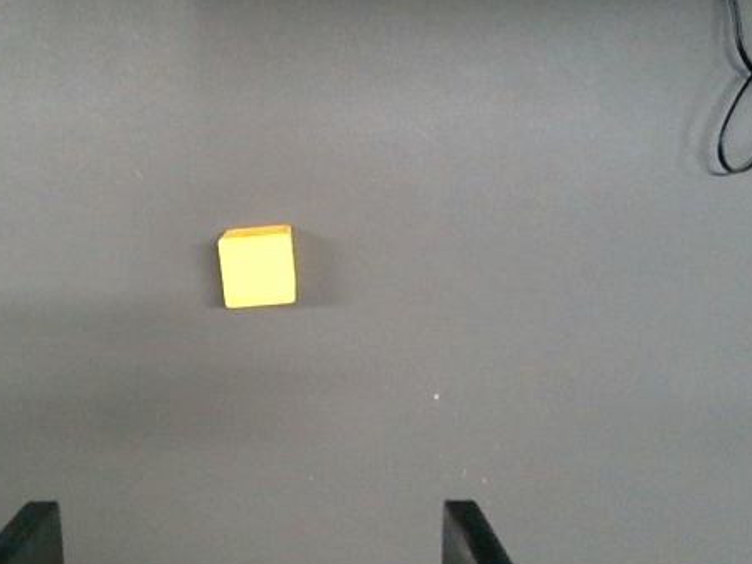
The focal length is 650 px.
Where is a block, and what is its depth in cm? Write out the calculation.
Location: (256, 261)
Edges: (221, 270), (293, 263)
Apparent size = √((293 - 221)² + (270 - 263)²) = 72 px
Real size ≈ 5.0 cm
Distance = focal length · real size / apparent size = 650 · 5.0 / 72 = 45.1 cm
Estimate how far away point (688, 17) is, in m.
0.458
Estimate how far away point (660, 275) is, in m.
0.498
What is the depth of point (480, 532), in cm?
13.0
